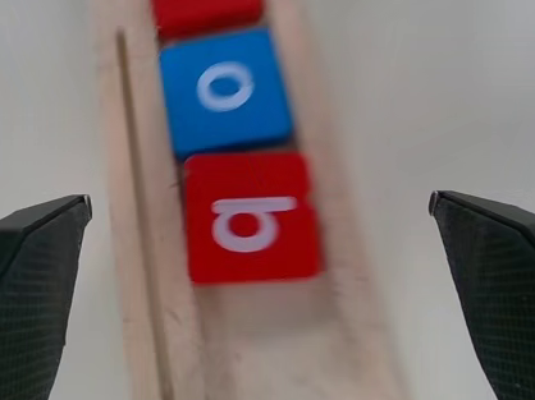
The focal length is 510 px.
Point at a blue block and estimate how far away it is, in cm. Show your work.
Position in the image: (224, 91)
Endpoints: (165, 103), (282, 83)
Span in pixels = √((282 − 165)² + (103 − 83)²) = 119 px
Physical span ≈ 3.0 cm
Depth = focal length × physical span ÷ span in pixels = 510 × 3.0 ÷ 119 = 12.9 cm
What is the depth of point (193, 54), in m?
0.130
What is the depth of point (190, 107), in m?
0.126
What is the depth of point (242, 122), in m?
0.123
